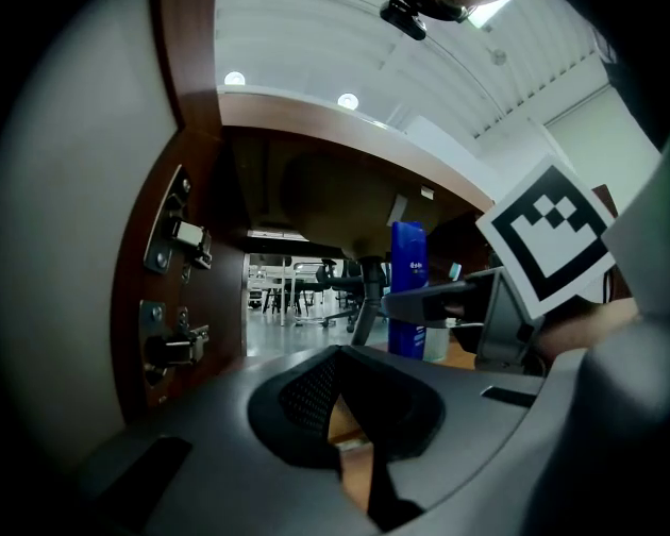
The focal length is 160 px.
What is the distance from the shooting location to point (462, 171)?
81.73 inches

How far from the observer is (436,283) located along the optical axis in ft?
1.513

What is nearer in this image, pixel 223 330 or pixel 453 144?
pixel 223 330

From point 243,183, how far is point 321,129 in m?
0.215

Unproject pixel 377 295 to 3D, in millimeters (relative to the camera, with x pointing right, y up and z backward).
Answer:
(86, -56, -321)

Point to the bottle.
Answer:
(408, 290)

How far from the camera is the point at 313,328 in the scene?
137.7 centimetres

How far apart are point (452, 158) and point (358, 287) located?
3050mm

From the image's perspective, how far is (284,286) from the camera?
1.572 metres

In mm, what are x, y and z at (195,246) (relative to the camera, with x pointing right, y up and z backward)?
(-97, 15, -90)

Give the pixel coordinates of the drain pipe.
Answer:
(367, 306)

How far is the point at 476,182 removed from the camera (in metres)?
1.865

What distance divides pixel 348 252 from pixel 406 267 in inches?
8.55

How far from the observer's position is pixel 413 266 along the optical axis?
0.164m

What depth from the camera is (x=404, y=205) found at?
27.3 cm

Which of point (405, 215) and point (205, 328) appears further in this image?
point (405, 215)

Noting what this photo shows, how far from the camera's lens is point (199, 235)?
0.302ft

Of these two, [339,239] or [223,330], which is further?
[339,239]

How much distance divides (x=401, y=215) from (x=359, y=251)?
0.355 feet
